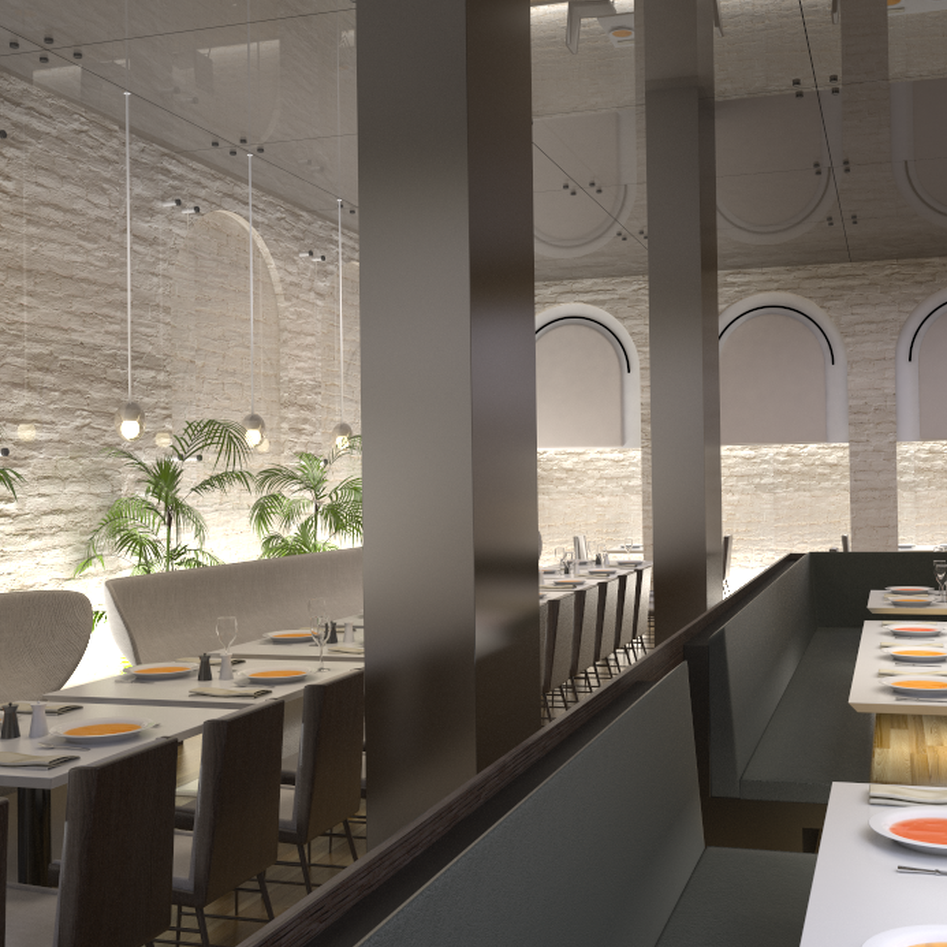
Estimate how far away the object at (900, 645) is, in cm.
556.3
